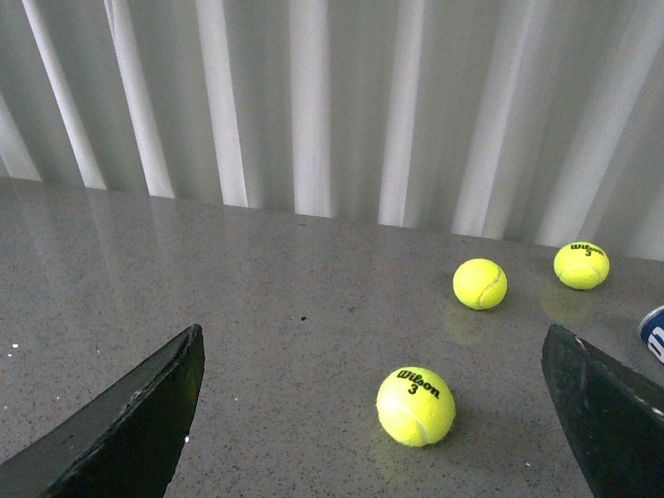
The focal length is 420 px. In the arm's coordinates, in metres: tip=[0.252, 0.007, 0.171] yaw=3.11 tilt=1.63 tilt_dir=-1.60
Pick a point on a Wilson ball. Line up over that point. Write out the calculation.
Wilson ball: at (415, 406)
Where the gripper would land: below the picture
Error right in the picture ≈ 0.067 m
Error up in the picture ≈ 0.176 m
Picture right, in the arm's axes = (cos(yaw), sin(yaw)) = (cos(3.11), sin(3.11)) = (-1.000, 0.032)
Picture up, in the arm's axes = (-sin(yaw), cos(yaw)) = (-0.032, -1.000)
Move = error right · picture right + error up · picture up = 0.067 · (-1.000, 0.032) + 0.176 · (-0.032, -1.000) = (-0.073, -0.174) m
New position = tip + move = (0.252, 0.007) + (-0.073, -0.174) = (0.179, -0.167) m
Distance to move = √((-0.073)² + (-0.174)²) = 0.189 m
Lined up to begin with (within 0.02 m)? 0.189 ≥ 0.02, so no
